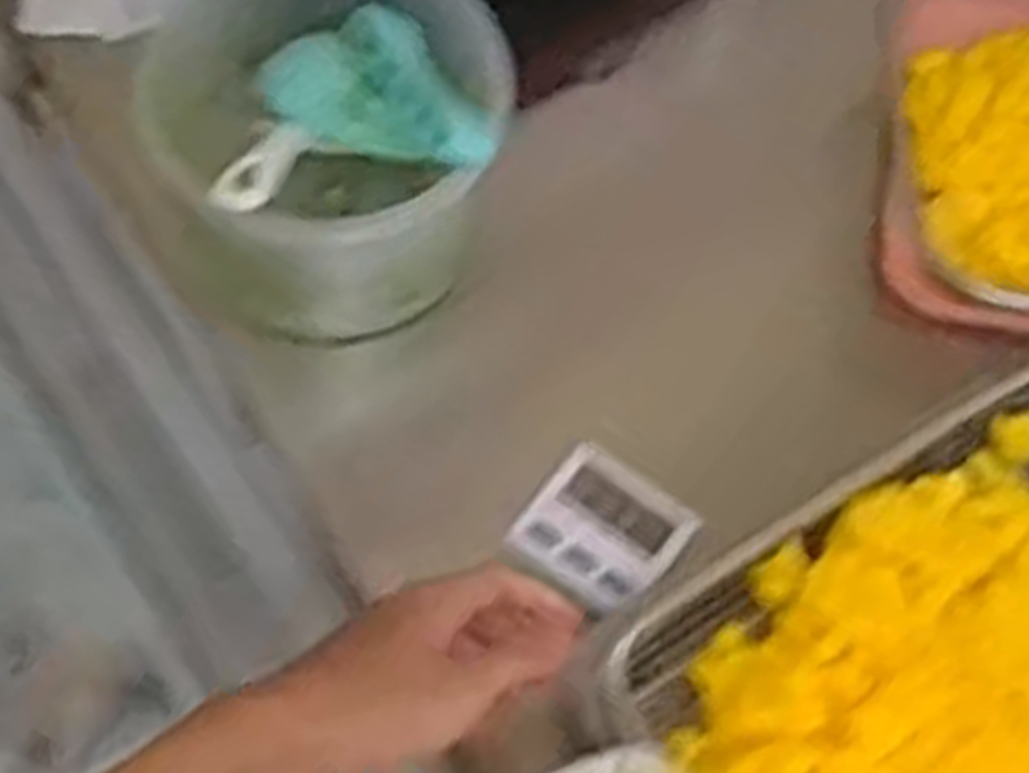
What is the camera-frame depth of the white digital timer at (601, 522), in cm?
74.9
